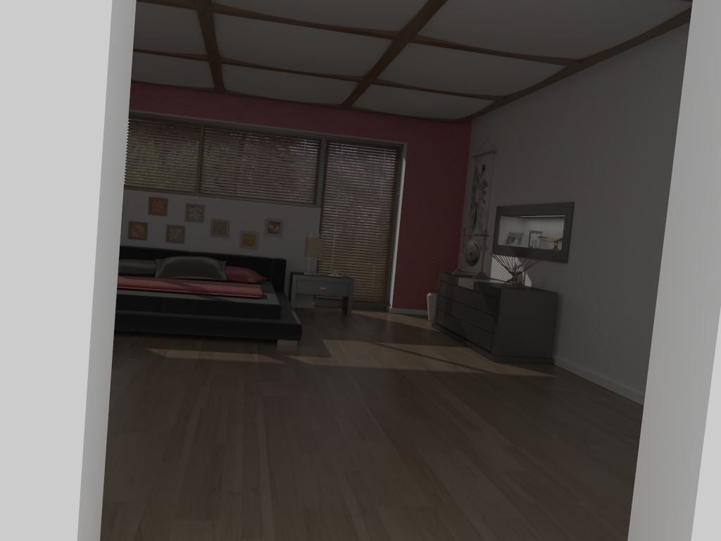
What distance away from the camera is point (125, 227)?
23.1 ft

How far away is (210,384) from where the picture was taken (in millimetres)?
3632

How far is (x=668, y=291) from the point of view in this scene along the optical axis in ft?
4.68

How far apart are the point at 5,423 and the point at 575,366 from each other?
179 inches

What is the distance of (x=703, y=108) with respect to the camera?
1363 mm

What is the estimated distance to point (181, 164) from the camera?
7411 mm

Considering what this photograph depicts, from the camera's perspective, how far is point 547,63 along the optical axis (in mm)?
4725

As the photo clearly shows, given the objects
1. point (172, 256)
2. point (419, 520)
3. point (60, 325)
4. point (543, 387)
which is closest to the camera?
point (60, 325)

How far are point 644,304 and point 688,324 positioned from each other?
121 inches

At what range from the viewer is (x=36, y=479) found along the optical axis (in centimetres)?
106

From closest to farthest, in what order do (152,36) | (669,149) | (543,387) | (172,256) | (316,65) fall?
(669,149) → (543,387) → (152,36) → (316,65) → (172,256)

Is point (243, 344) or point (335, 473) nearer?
point (335, 473)

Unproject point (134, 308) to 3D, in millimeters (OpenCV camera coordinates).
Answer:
(-1774, 302, 4908)

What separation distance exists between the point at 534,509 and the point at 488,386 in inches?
76.6

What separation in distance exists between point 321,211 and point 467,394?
4.21 meters

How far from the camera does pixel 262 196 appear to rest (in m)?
7.61

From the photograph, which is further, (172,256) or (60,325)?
(172,256)

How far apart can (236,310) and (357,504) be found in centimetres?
304

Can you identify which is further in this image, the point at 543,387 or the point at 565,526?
the point at 543,387

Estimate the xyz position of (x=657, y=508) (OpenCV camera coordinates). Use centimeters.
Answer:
(67, 53, 141)

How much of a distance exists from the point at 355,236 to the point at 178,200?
2158 mm

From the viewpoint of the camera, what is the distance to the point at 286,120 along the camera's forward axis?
24.1 feet

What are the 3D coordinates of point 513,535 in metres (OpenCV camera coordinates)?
(0.51, 0.89, 2.09)
